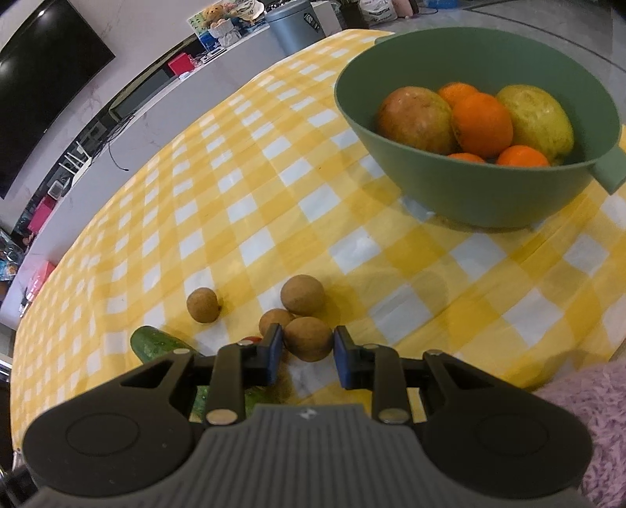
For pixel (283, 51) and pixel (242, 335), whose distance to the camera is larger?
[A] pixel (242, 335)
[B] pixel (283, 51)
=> B
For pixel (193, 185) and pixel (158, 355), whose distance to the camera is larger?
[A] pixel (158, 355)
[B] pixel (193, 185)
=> B
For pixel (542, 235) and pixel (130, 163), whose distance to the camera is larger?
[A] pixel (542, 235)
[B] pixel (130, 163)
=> B
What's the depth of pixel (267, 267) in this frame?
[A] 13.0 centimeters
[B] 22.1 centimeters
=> B
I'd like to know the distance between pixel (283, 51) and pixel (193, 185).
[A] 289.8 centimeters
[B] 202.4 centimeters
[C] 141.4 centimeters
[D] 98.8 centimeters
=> C
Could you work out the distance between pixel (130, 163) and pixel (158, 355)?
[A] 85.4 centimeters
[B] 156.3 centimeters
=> B
